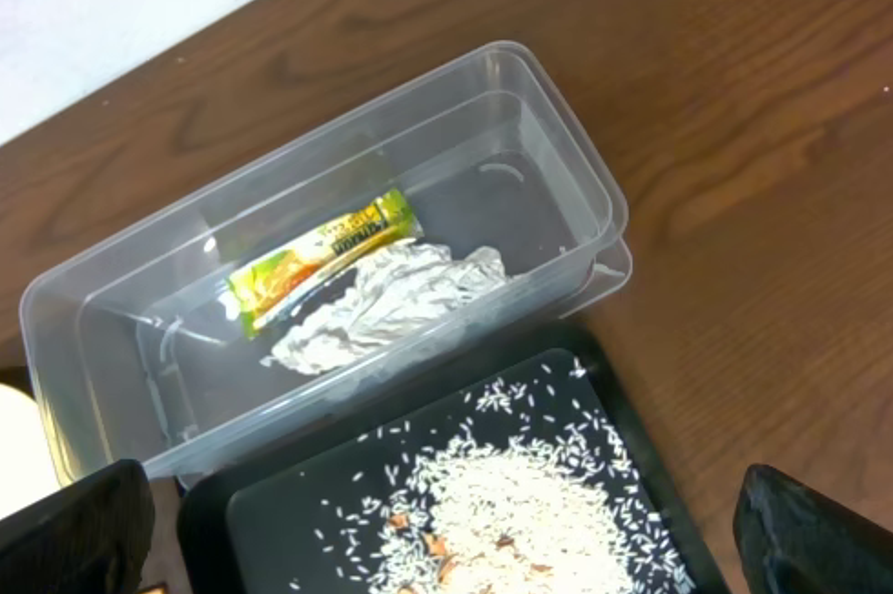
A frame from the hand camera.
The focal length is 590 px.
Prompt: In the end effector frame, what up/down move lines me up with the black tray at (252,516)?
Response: 0.212m down

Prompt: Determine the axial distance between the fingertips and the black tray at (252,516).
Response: ~0.211m

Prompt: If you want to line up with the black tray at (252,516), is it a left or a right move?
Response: Left

